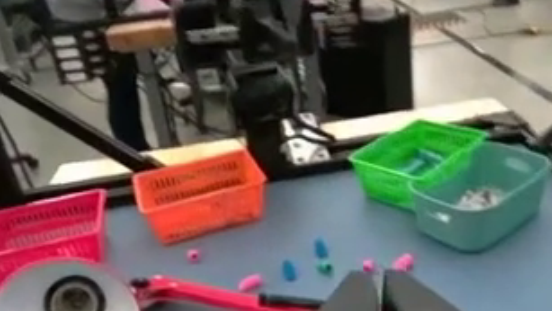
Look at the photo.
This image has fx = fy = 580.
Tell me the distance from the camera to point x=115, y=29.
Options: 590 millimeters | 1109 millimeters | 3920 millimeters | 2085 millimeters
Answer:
2085 millimeters
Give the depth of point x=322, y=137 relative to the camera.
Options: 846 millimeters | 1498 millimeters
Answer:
846 millimeters
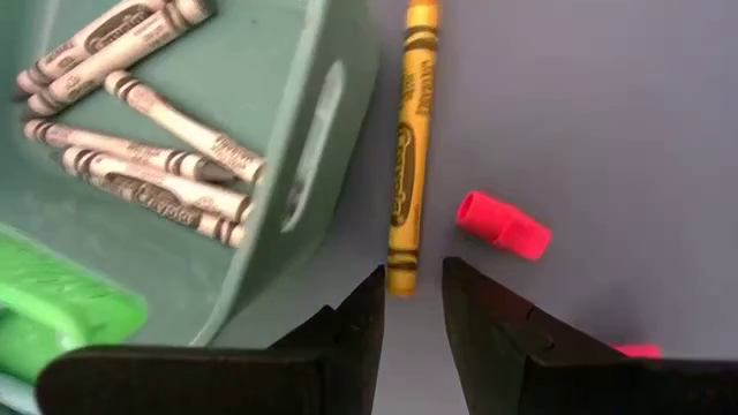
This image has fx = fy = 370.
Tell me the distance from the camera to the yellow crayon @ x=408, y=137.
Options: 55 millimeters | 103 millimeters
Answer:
103 millimeters
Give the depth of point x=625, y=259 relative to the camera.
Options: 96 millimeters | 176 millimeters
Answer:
96 millimeters
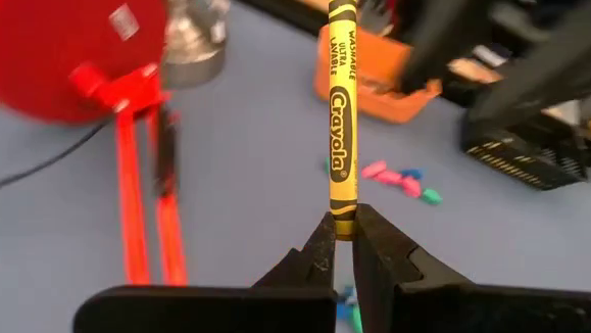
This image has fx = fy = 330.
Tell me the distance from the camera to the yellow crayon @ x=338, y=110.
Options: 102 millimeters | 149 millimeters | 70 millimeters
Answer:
102 millimeters
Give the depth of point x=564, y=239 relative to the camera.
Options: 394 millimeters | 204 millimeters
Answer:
394 millimeters
